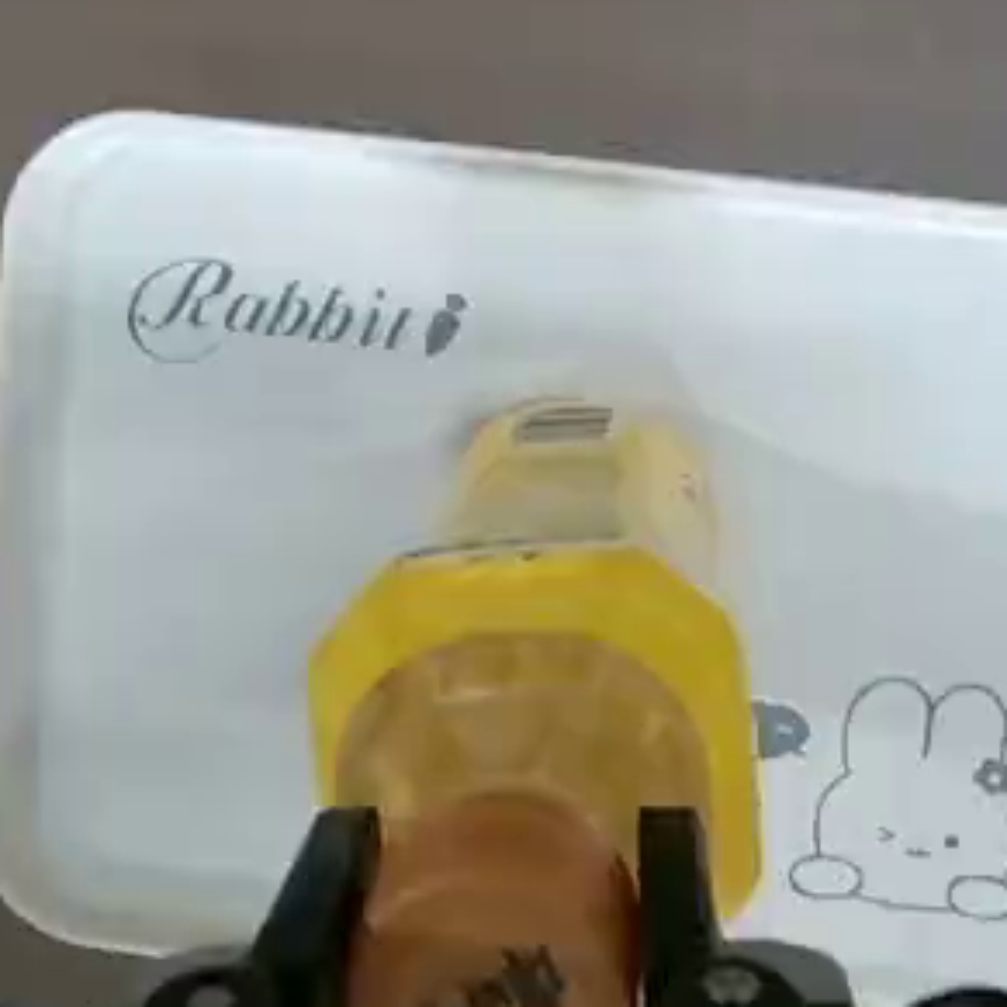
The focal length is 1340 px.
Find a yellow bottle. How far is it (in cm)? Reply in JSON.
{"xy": [534, 676], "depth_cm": 17.2}
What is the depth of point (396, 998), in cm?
13.4
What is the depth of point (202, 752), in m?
0.357
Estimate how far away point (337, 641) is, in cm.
18.7
